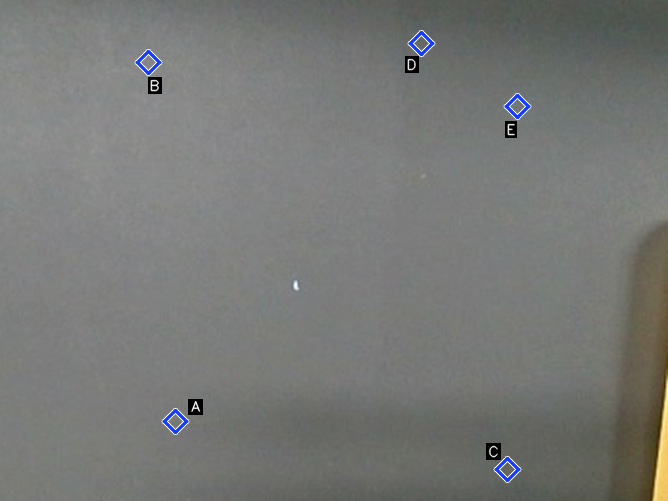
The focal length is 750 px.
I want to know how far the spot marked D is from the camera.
55.3 centimetres
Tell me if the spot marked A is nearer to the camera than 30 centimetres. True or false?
false
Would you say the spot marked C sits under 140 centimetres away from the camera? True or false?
true
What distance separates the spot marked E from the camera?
56.3 centimetres
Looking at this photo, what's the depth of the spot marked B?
52.8 centimetres
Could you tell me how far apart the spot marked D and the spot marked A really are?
32.5 centimetres
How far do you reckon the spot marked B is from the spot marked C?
39.8 centimetres
